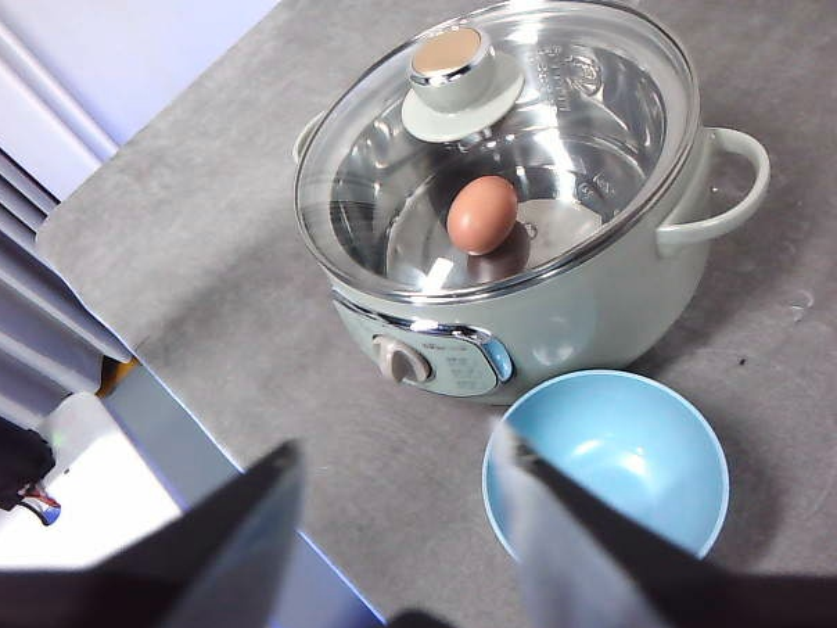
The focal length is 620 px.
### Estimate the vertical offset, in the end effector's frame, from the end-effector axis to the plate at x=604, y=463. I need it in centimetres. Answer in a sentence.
For the arm to point straight at the plate at x=604, y=463, its up/down shift in the tool frame is 13.3 centimetres down.

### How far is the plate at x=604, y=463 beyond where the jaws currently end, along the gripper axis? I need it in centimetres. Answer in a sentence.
For the fingertips to be even with the plate at x=604, y=463, the arm must advance 19.9 centimetres.

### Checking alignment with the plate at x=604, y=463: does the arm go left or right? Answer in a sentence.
From the hand's current position, the plate at x=604, y=463 is to the right.

